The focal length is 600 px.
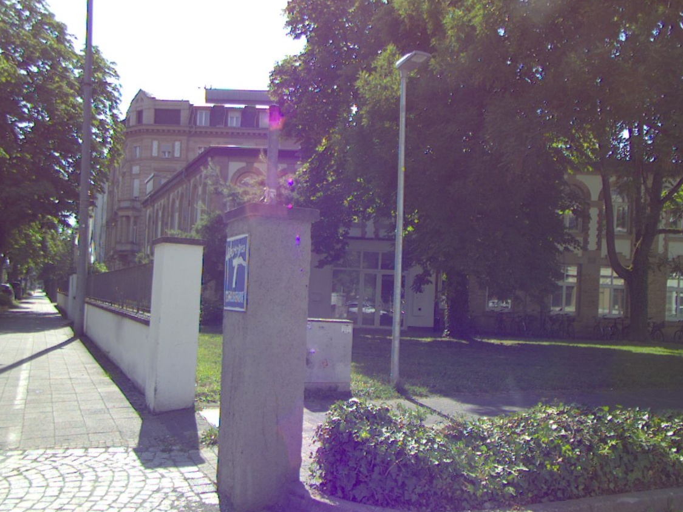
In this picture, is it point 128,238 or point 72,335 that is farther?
point 128,238

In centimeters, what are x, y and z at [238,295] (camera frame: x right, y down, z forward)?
(-68, 25, 388)

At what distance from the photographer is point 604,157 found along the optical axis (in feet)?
26.7

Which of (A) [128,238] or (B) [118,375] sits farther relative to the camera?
(A) [128,238]

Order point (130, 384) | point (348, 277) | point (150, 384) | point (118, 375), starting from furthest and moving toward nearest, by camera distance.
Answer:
1. point (348, 277)
2. point (118, 375)
3. point (130, 384)
4. point (150, 384)

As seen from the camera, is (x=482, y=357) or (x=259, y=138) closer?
(x=259, y=138)

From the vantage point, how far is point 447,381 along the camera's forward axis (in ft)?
29.9

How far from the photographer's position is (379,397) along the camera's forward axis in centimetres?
790

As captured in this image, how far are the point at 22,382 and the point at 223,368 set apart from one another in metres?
5.77

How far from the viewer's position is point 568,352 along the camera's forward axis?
1454cm

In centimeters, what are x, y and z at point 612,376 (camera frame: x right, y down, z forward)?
(466, 201, 1052)

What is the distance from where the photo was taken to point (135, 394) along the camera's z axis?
7.40 meters

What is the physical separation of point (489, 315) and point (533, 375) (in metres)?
17.9

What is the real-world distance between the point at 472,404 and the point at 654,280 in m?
23.6

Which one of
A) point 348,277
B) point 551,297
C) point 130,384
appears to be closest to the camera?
point 130,384

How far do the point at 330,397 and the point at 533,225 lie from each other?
30.8 ft

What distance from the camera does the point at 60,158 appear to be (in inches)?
1117

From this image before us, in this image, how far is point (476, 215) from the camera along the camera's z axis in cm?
1483

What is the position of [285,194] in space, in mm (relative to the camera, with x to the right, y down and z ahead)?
(-1942, -2036, 20698)

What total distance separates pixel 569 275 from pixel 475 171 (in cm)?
1865

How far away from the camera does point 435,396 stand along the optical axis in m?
8.13

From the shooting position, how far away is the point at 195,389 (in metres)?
7.44

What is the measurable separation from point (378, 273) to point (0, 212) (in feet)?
55.9
